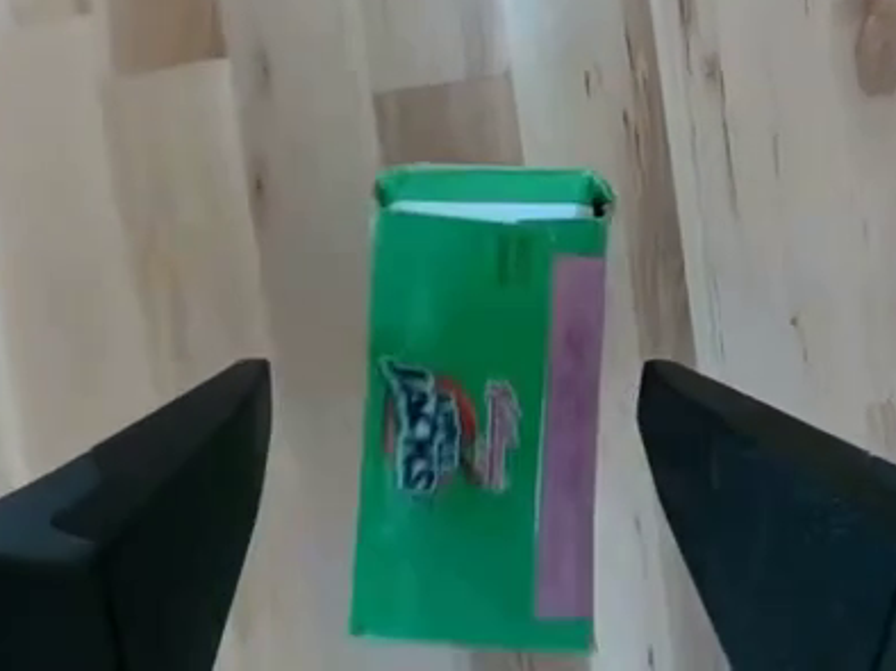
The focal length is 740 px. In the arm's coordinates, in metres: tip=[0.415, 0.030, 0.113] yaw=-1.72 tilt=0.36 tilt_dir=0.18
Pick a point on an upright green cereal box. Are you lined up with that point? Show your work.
Upright green cereal box: at (480, 406)
Going straight down, the gripper lands at: (466, 396)
Offset right in the picture ~ 0.002 m
Offset up in the picture ~ -0.001 m
Picture right, in the arm's axes = (cos(yaw), sin(yaw)) = (cos(-1.72), sin(-1.72)) = (-0.149, -0.989)
Picture up, in the arm's axes = (-sin(yaw), cos(yaw)) = (0.989, -0.149)
Move = offset right * picture right + offset up * picture up = 0.002 * (-0.149, -0.989) + (-0.001) * (0.989, -0.149) = (-0.001, -0.002) m
Target = tip + move = (0.415, 0.030) + (-0.001, -0.002) = (0.414, 0.028) m
Distance to move = sqrt((-0.001)**2 + (-0.002)**2) = 0.002 m
Lined up (within 0.02 m)? 0.002 < 0.02, so yes
